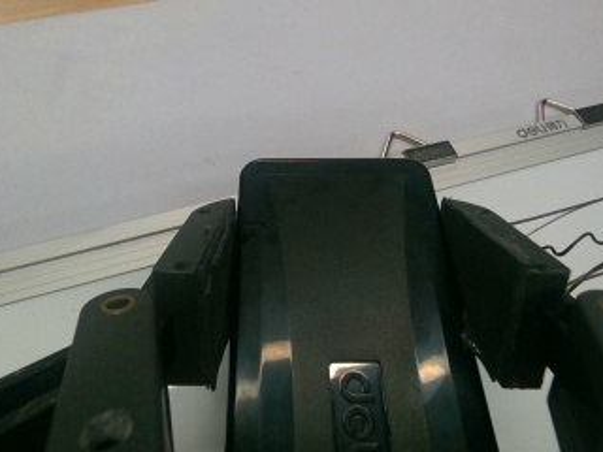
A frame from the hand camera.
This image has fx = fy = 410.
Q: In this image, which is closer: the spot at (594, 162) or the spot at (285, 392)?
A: The spot at (285, 392), I think.
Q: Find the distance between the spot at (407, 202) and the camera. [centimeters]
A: Depth: 9 centimetres.
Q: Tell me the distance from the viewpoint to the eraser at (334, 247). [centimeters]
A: I'd estimate 9 centimetres.
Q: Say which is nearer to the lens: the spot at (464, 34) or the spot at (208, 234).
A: That's the spot at (208, 234).
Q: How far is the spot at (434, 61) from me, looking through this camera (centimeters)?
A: 19 centimetres.
